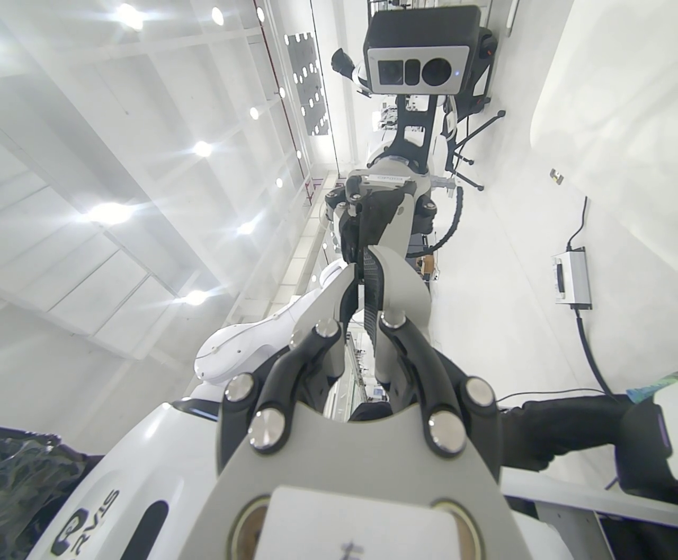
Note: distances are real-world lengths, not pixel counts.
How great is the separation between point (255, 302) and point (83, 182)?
3196 mm

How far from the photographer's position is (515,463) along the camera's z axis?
2.285ft

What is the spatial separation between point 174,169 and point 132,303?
208.3cm

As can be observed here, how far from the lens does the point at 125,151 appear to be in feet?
10.361

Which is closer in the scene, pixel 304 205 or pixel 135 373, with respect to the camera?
pixel 135 373

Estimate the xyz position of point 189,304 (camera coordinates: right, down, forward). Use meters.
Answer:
(-2.940, 0.728, 4.082)

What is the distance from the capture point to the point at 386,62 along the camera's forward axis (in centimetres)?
14.9

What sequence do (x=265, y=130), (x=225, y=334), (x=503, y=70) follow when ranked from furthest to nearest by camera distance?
(x=265, y=130) → (x=503, y=70) → (x=225, y=334)

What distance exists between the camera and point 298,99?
5868 mm

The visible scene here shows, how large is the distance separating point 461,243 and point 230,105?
488.2 cm

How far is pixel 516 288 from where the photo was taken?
1667mm

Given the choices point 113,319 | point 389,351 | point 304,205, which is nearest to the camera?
point 389,351

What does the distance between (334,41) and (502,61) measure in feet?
14.482

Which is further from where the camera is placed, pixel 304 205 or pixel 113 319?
pixel 304 205

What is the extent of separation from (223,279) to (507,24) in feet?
17.037

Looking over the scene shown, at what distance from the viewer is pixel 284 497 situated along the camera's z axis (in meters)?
0.046

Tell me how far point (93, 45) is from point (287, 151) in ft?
11.771

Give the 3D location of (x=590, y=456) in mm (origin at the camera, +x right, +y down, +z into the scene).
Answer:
(999, 838, 1015)

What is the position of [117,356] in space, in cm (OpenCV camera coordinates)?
(-331.7, 128.6, 323.6)

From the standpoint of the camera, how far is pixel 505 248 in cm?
185.9

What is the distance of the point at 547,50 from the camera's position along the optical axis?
4.567ft

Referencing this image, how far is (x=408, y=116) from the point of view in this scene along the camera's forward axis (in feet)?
0.686

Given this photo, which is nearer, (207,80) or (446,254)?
(446,254)
